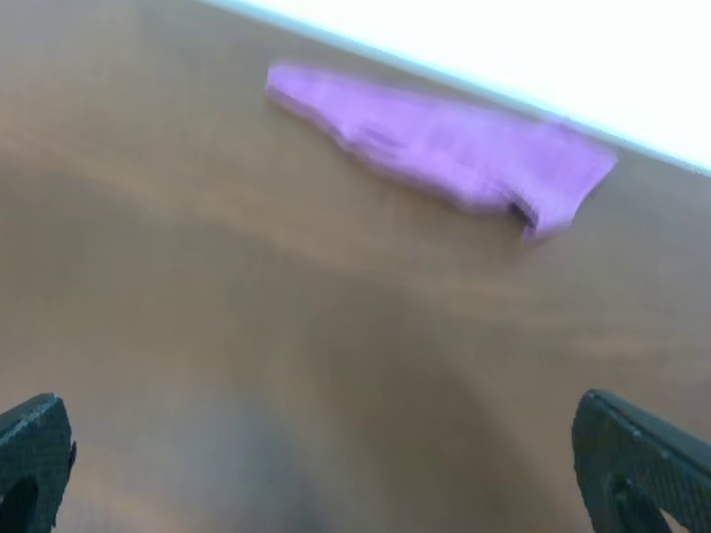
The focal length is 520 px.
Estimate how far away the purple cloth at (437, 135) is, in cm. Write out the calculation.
Actual span ≈ 32.4 cm
Edge pixels: (271, 67), (585, 196)
Span in the image = √((585 − 271)² + (196 − 67)²) = 339 px
Depth = focal length × actual span / span in the image = 520 × 32.4 / 339 = 49.7 cm
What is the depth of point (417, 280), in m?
0.356
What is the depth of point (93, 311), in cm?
27.4
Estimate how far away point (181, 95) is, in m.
0.437
